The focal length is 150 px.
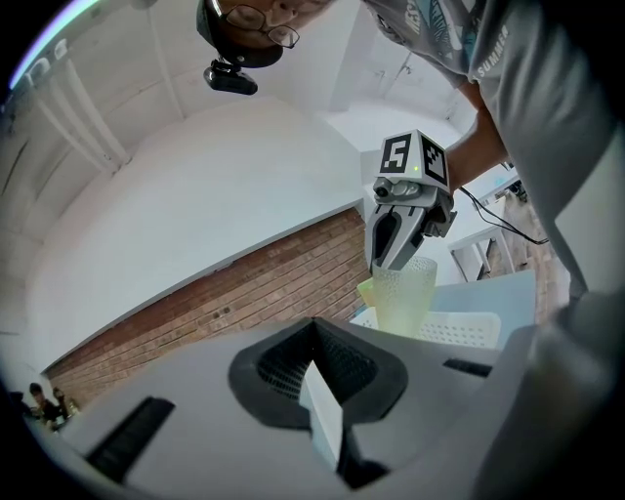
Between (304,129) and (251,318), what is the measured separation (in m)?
1.438

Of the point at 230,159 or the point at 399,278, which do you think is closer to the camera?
the point at 399,278

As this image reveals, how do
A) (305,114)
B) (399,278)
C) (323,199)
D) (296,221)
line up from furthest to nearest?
(305,114) > (323,199) > (296,221) > (399,278)

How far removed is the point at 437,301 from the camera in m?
0.496

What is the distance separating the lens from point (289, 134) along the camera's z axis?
0.986 m

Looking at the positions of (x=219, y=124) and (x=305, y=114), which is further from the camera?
(x=305, y=114)

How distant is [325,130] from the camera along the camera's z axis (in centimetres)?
85.0

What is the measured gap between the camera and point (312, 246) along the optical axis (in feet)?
2.914

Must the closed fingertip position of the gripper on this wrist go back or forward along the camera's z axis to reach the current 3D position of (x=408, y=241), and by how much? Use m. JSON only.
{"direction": "forward", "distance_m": 0.051}

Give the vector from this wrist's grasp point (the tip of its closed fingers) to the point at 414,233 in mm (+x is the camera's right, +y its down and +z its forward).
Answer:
(116, -71, 49)

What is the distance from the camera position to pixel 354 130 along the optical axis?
82.1 centimetres

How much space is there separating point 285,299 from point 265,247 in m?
0.316

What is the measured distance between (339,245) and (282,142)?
0.868 meters

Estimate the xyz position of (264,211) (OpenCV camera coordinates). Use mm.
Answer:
(-264, -196, 756)

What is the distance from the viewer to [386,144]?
0.169 m

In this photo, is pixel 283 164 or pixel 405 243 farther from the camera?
pixel 283 164

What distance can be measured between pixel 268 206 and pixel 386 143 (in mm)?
700

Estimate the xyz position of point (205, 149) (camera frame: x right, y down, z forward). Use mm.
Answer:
(-776, -707, 801)

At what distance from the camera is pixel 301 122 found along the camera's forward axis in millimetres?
1066

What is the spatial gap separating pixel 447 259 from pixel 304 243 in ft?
3.351

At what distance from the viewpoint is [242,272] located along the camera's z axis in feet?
2.505

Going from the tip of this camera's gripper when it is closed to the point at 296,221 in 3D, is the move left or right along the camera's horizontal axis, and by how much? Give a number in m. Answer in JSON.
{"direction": "left", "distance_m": 0.099}

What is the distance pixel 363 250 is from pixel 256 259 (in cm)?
67.8

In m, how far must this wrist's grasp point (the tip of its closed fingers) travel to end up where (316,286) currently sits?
0.735

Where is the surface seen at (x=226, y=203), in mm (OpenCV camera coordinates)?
(-481, -245, 724)

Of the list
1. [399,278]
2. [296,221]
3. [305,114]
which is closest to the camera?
[399,278]

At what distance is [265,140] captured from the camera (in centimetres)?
91.9
